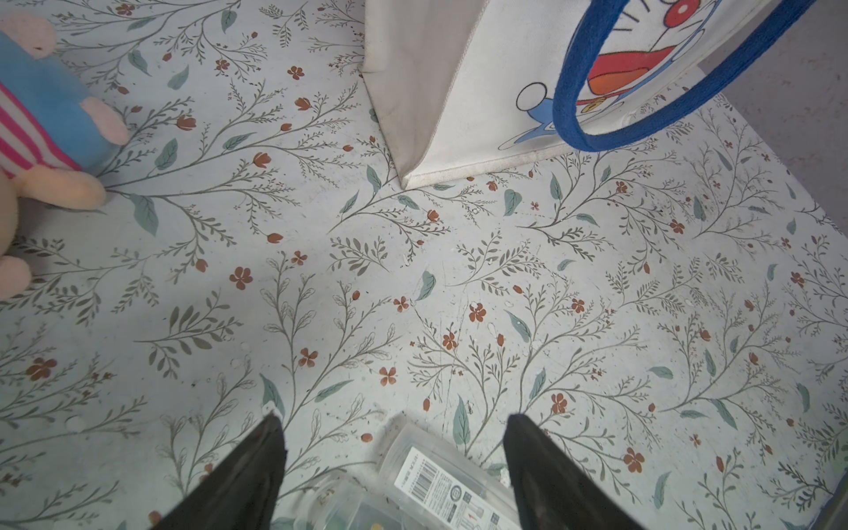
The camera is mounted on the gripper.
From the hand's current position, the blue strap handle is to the right.
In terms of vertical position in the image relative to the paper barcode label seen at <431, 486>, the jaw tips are further up.
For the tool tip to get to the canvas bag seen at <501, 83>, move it 6.8cm right, 9.8cm up and 17.3cm forward.
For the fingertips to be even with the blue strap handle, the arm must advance 12.6cm.
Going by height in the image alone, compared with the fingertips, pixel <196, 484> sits lower.
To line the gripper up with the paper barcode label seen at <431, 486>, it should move 1.8cm right and 12.4cm down.
